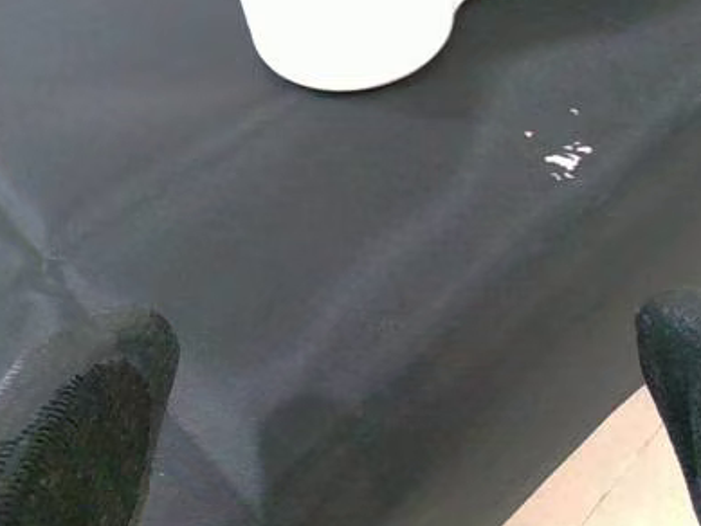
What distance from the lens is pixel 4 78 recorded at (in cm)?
22.3

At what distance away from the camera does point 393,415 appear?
0.175 meters

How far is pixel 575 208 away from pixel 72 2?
6.84 inches

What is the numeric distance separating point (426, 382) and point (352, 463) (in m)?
0.026

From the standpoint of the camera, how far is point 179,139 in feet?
0.680

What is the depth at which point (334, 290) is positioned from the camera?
0.182m

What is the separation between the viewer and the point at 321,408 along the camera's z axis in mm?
168

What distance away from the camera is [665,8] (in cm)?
22.3

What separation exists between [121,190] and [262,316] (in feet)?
0.181

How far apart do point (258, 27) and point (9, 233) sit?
8.6 cm

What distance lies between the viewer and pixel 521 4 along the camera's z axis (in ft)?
0.744

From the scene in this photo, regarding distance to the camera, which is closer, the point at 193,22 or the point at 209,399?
the point at 209,399

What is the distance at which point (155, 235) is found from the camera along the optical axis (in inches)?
7.53

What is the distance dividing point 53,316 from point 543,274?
123 mm

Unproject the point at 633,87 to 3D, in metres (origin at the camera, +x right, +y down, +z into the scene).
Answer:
(0.081, -0.050, 0.209)

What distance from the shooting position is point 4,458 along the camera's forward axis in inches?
2.54

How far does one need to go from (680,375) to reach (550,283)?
105mm

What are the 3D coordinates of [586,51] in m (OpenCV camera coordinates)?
(0.070, -0.063, 0.216)

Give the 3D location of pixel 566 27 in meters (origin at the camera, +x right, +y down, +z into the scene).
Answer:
(0.066, -0.071, 0.221)

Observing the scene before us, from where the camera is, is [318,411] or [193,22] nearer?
[318,411]

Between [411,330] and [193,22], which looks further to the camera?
[193,22]
